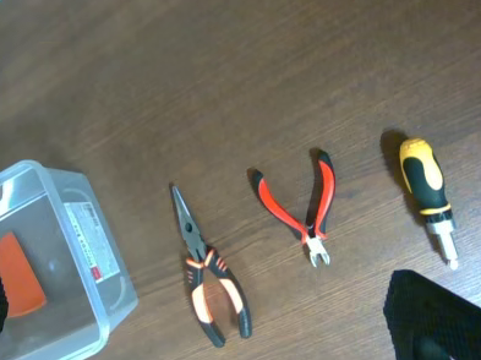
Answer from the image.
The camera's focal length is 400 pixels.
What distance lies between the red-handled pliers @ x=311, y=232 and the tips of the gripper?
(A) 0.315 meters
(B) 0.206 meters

A

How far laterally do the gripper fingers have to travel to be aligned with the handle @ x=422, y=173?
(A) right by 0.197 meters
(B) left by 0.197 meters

A

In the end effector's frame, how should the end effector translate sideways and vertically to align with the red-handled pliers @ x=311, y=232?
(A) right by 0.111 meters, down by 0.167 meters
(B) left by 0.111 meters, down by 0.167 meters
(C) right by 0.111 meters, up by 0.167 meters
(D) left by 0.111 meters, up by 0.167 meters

A

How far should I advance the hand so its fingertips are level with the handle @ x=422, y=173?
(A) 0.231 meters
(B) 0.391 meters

A

